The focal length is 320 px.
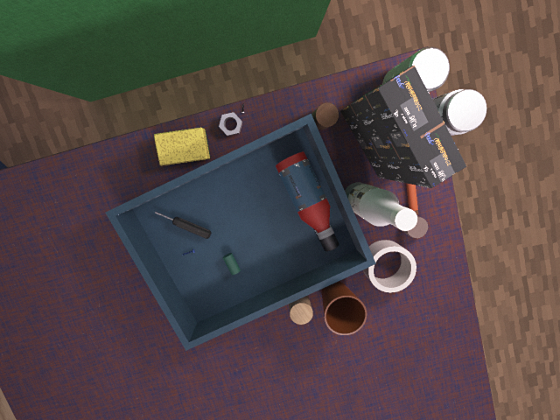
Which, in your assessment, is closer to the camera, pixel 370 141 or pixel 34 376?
pixel 370 141

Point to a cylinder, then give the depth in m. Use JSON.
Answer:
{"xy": [231, 263], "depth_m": 0.638}

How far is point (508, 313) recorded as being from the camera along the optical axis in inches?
68.24

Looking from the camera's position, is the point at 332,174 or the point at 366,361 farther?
the point at 366,361

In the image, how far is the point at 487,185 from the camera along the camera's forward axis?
5.267 ft

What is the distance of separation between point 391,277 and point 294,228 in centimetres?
23.5

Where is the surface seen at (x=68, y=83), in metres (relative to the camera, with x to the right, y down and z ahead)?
(-0.788, -0.471, 1.181)

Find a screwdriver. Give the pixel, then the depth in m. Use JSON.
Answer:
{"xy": [188, 226], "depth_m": 0.624}

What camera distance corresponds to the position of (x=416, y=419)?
74.5cm

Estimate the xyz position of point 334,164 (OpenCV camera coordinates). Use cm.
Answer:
(11.0, -9.0, 63.5)

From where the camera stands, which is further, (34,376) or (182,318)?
(34,376)

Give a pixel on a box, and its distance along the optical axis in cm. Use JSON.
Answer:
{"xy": [404, 132], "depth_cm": 41.9}

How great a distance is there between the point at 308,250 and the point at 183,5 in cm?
75.7

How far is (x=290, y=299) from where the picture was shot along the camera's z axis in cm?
60.1

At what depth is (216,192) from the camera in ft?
2.076

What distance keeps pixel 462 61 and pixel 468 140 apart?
370mm

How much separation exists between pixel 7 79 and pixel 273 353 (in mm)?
1687

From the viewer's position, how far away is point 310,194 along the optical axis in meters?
0.567

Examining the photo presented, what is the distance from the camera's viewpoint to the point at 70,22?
2.630ft

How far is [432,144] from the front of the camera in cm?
42.3
